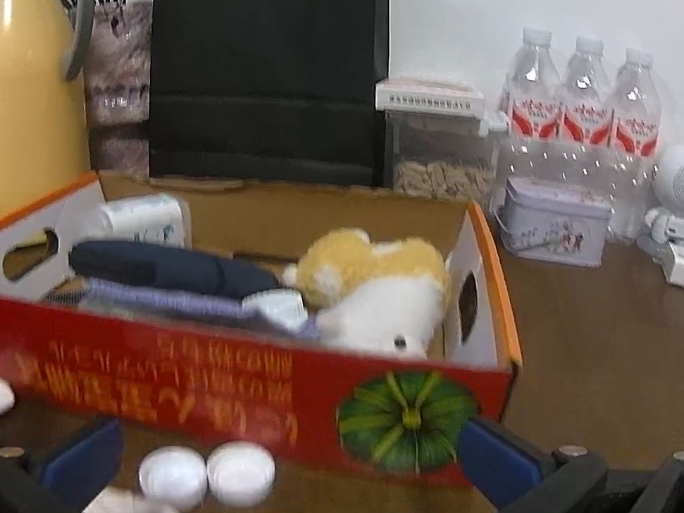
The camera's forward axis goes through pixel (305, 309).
Relative to the camera, where is the yellow plush toy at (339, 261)? Axes are x right, y up, z backward; units are cm.

(3.0, 2.0, -33.7)

